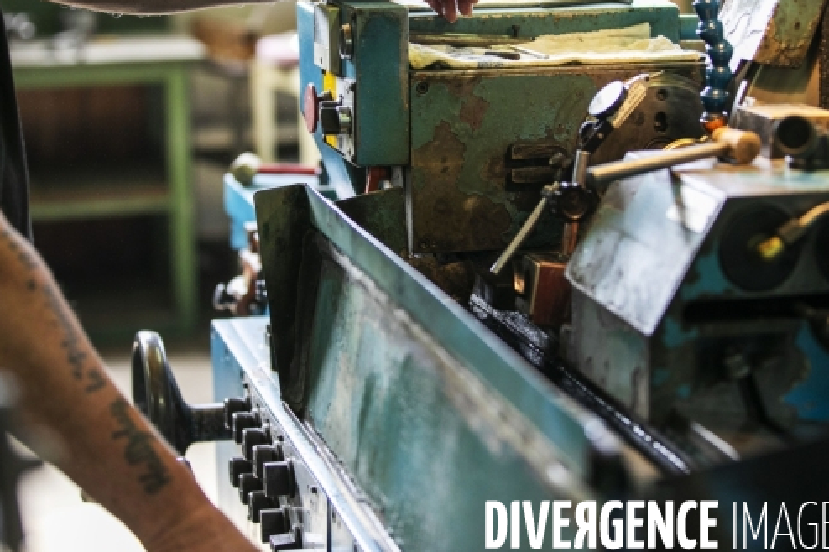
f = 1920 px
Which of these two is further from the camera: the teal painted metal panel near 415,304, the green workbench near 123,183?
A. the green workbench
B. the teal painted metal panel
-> A
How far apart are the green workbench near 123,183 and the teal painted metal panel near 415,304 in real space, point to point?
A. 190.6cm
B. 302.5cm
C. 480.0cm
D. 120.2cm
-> B
